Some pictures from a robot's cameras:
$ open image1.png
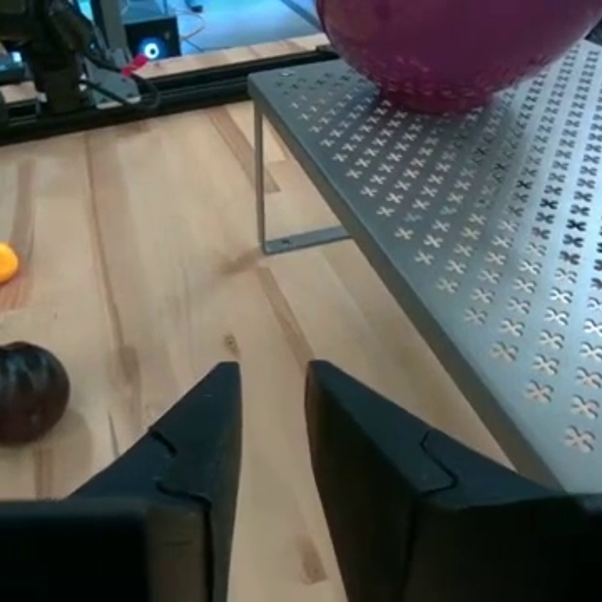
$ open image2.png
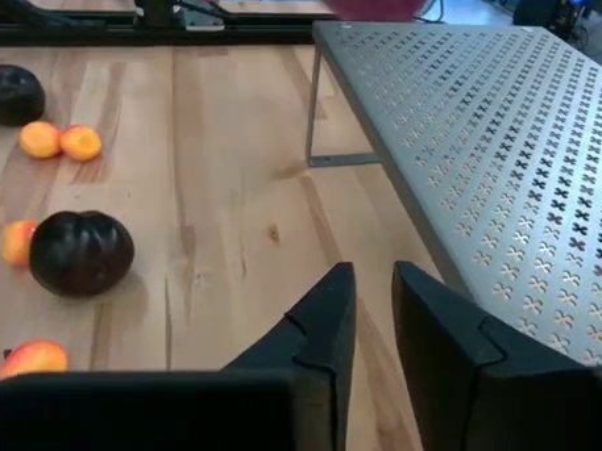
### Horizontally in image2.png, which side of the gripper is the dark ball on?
left

